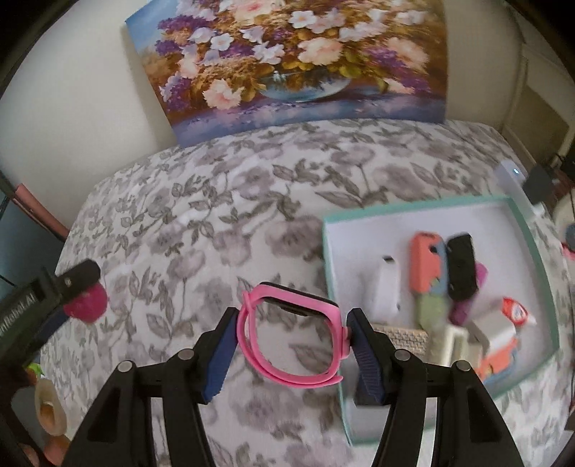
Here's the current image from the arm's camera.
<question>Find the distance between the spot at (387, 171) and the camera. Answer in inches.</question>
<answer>11.1</answer>
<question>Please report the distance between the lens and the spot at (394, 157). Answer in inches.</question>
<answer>11.5</answer>
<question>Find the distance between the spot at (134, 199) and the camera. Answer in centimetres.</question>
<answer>40.0</answer>
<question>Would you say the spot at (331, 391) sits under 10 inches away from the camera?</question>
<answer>yes</answer>
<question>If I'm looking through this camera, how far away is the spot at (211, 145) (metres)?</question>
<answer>0.411</answer>
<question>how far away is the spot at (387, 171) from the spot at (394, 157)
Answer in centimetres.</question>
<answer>3.8</answer>
